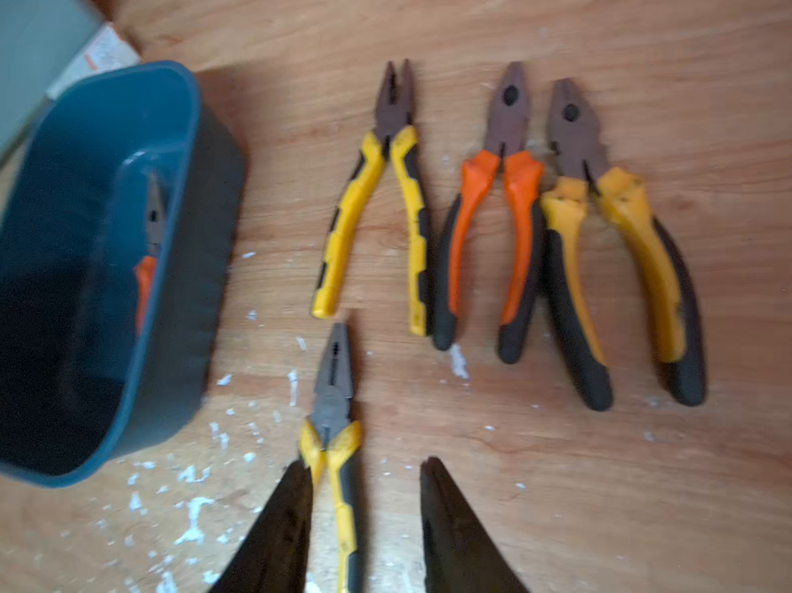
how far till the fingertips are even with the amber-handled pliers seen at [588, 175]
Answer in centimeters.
12.1
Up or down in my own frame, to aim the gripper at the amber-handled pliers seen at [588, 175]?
up
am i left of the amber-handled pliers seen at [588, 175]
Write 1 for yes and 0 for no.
1
